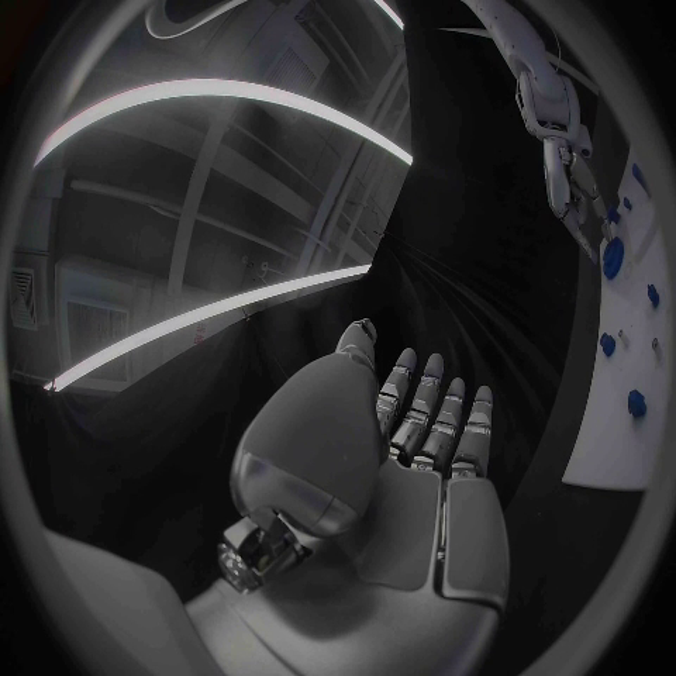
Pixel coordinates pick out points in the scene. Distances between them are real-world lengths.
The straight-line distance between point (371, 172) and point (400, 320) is 324.9 centimetres.
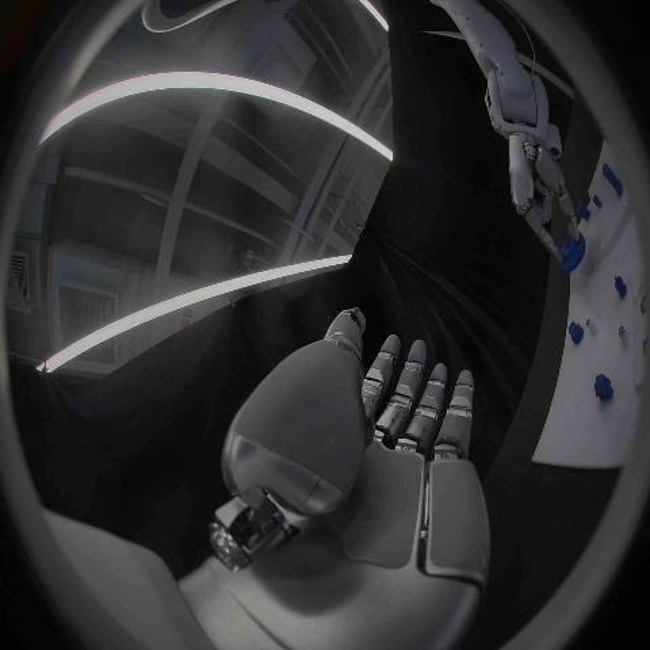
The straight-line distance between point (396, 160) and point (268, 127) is 165.5 centimetres.
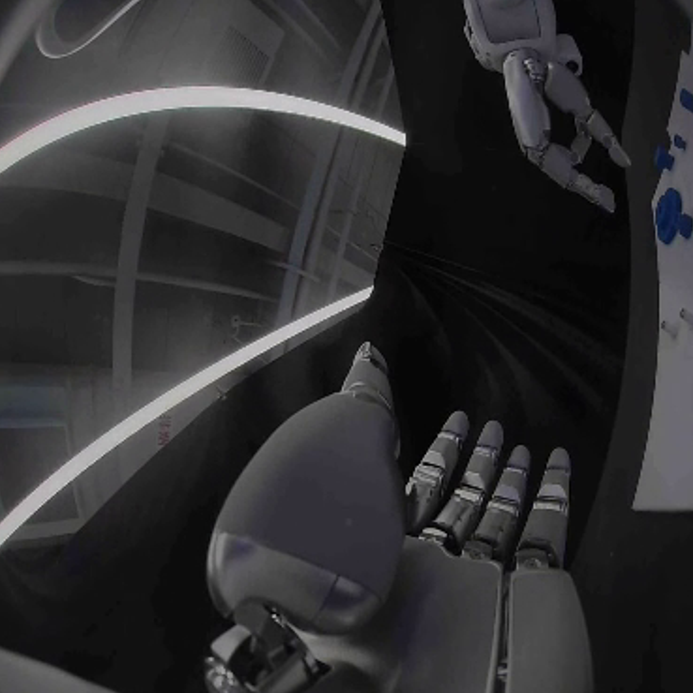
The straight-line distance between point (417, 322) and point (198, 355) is 238.2 centimetres.
